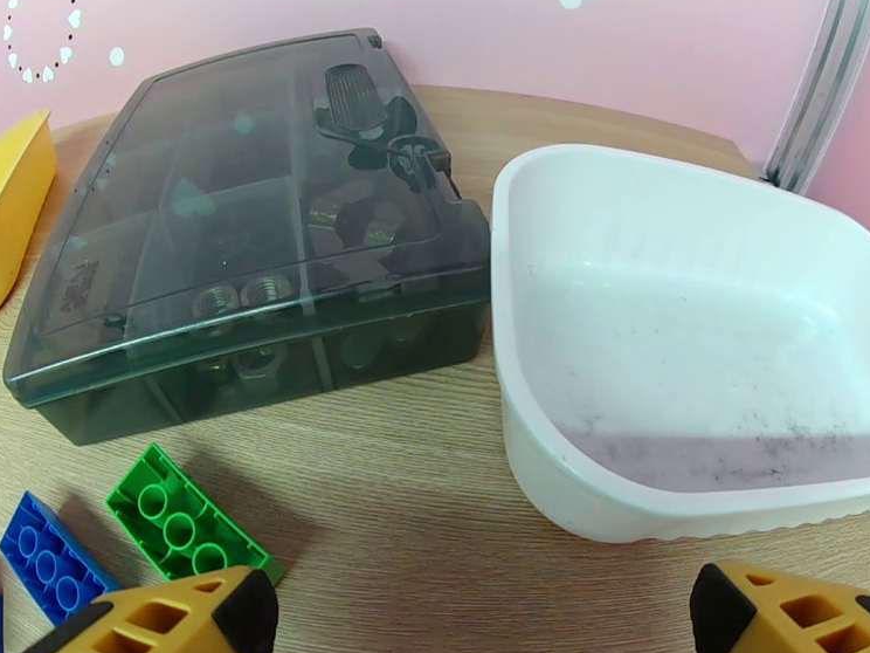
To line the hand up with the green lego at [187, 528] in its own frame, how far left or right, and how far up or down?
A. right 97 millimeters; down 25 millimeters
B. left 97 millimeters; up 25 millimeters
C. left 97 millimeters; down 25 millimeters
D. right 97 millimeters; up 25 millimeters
C.
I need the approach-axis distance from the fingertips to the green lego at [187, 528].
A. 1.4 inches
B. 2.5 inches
A.
